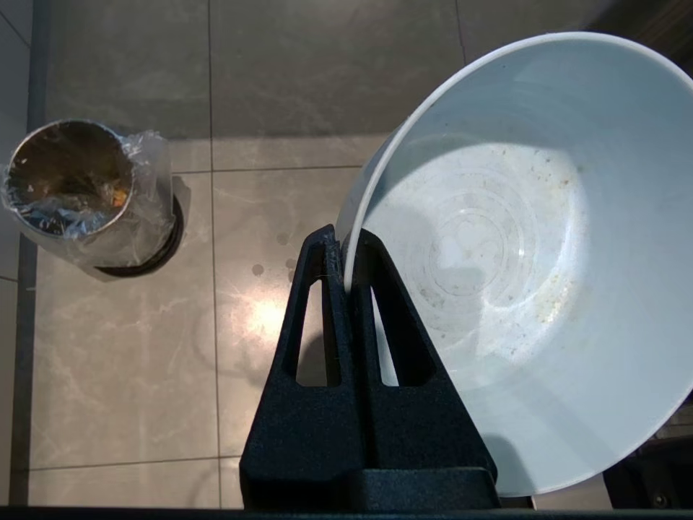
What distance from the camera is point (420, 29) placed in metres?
1.129

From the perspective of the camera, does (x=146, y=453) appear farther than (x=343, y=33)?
No

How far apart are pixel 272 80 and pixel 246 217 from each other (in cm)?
32.3

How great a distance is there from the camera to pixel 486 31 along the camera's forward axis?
45.52 inches

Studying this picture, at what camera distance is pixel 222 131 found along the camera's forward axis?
3.328 feet

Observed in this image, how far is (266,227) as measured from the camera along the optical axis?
997 millimetres

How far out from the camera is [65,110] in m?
0.967

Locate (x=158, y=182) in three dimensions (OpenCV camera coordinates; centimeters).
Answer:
(-30.4, -12.6, 73.3)

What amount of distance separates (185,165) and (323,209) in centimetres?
31.4

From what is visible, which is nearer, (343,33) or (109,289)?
(109,289)

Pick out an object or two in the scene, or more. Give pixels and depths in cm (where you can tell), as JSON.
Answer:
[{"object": "trash bin", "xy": [71, 183], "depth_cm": 76.9}, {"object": "pale blue dish", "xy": [546, 261]}, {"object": "scraps", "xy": [117, 196]}]

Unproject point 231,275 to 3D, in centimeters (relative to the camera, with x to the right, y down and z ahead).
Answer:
(-24.3, 3.3, 96.9)

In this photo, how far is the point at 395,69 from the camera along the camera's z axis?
1102mm

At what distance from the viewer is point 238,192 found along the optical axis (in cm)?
99.9

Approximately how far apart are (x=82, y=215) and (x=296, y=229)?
43.6 centimetres

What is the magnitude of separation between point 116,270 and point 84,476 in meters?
0.410

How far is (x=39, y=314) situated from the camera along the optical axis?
35.23 inches
